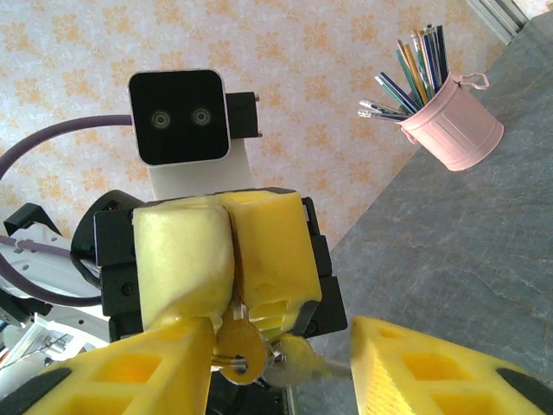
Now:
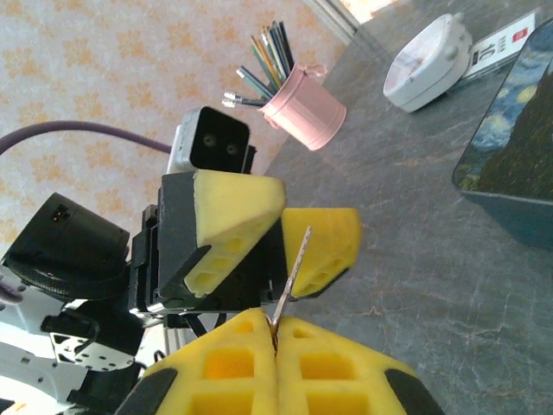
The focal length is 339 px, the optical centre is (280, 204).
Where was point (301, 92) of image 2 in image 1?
[451, 108]
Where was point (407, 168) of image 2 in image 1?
out of view
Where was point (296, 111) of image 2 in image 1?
[443, 127]
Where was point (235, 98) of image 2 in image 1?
[372, 108]
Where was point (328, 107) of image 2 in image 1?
[482, 125]
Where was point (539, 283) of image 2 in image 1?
out of view
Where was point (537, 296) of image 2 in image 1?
out of view
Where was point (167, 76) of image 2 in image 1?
[298, 78]
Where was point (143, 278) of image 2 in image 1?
moved
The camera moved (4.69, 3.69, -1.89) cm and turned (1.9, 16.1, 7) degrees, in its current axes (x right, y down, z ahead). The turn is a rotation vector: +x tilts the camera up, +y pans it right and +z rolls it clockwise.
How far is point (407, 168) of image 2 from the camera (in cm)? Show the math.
In image 1: out of view, so can't triangulate
Depth ≈ 36.1 cm
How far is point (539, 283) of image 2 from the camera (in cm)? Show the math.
In image 1: out of view, so can't triangulate
Depth ≈ 20.8 cm
